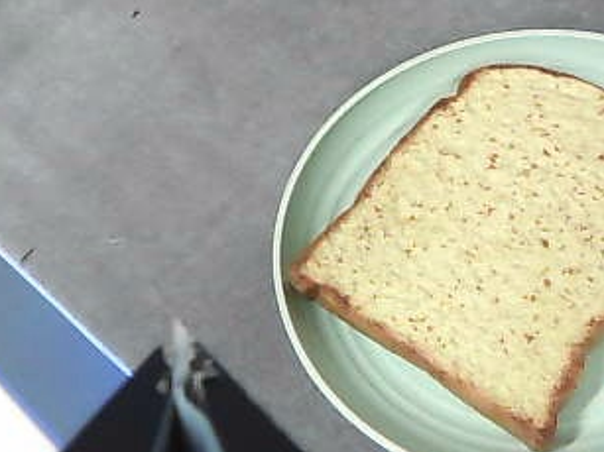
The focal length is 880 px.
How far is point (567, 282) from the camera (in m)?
0.337
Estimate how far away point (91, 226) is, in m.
0.451
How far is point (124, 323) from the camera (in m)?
0.418
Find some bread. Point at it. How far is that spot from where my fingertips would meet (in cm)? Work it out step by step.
Where the fingertips would meet: pixel (180, 368), depth ≈ 13.4 cm
Bread: pixel (512, 225), depth ≈ 35.4 cm
Forward = object depth - fingertip depth = 35.4 - 13.4 = 22.0 cm
Right of the fingertips ≈ 13.2 cm
Down from the fingertips ≈ -1.5 cm
Total distance = √(forward² + right² + down²) = √(22.0² + 13.2² + (-1.5)²) = 25.7 cm
